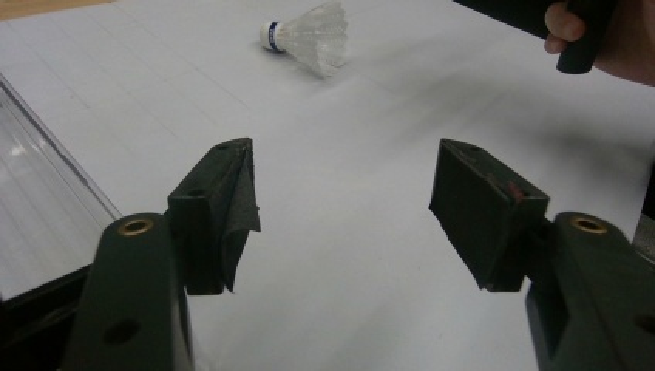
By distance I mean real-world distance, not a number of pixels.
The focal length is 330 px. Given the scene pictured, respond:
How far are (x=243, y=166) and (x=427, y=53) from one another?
1.234 feet

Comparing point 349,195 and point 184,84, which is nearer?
point 349,195

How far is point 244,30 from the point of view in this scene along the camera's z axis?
40.0 centimetres

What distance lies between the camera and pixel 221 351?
0.19 meters

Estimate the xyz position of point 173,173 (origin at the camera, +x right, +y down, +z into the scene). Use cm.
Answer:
(-12.3, -1.1, 26.3)

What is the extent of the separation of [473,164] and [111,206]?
248mm

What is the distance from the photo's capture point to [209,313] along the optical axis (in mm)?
200

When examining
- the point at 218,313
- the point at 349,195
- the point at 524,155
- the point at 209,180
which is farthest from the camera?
the point at 524,155

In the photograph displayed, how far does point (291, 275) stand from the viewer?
0.715 feet

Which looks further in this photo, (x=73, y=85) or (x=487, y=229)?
(x=73, y=85)

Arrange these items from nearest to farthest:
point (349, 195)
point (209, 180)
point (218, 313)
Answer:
point (209, 180) < point (218, 313) < point (349, 195)

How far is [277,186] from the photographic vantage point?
0.26 meters

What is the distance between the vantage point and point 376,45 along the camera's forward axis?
0.40m

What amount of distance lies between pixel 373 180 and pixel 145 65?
0.27 metres

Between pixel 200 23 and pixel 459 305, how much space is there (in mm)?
409

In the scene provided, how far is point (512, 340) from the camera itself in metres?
0.20

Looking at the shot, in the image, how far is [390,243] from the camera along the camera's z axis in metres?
0.24

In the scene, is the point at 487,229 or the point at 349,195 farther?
the point at 349,195

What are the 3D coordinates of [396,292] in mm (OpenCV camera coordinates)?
(44, 69, 217)

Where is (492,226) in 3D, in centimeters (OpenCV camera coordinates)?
(4.1, 1.0, 8.3)

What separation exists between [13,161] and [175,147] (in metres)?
0.12

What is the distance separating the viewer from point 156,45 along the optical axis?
0.37m

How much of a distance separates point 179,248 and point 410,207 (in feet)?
0.69
